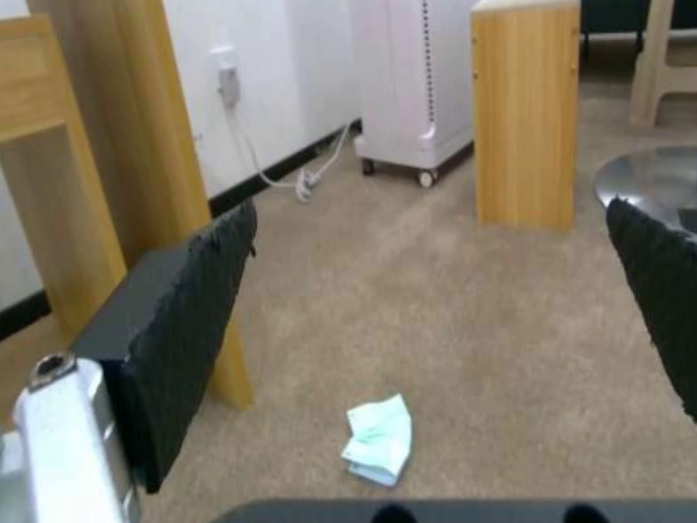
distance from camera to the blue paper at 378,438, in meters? I'd estimate 0.640 meters.
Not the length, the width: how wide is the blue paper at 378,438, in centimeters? It measures about 9.4 centimeters.
